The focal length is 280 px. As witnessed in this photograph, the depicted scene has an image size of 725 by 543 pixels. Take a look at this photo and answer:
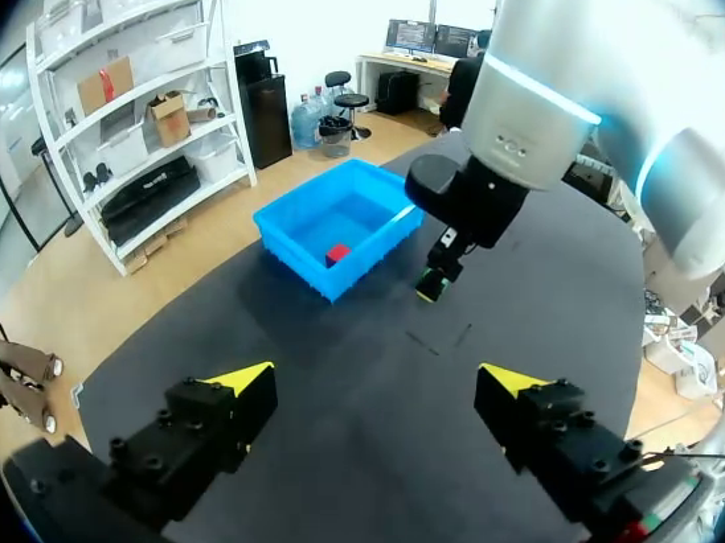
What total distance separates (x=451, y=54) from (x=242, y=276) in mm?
2901

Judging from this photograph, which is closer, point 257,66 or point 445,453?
point 445,453

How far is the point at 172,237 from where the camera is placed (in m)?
1.491

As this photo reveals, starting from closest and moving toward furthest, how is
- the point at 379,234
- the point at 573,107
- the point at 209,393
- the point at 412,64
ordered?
the point at 209,393, the point at 573,107, the point at 379,234, the point at 412,64

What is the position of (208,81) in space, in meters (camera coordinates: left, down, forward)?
(1.094, -1.310, 1.378)

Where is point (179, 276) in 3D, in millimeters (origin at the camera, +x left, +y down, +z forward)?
(1021, 34, 1309)

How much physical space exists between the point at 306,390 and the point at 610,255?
0.665m

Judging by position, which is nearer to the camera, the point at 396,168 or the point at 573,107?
the point at 573,107

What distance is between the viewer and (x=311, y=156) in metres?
2.049

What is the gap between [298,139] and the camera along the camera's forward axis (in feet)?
6.806

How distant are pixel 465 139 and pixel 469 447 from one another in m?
0.309

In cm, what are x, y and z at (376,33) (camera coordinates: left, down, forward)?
(-10.5, -237.6, 202.5)

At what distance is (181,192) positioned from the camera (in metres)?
1.442

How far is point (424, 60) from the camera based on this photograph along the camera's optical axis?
2043 millimetres

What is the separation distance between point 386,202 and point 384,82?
2590 millimetres

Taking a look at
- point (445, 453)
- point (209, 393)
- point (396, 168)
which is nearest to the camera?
point (209, 393)

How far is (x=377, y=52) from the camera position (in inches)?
86.68

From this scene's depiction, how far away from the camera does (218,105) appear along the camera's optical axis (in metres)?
1.422

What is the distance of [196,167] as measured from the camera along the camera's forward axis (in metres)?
1.501

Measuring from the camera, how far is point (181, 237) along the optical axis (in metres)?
1.493

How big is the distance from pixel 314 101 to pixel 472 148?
224.0 centimetres

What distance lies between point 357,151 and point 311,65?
0.898 meters
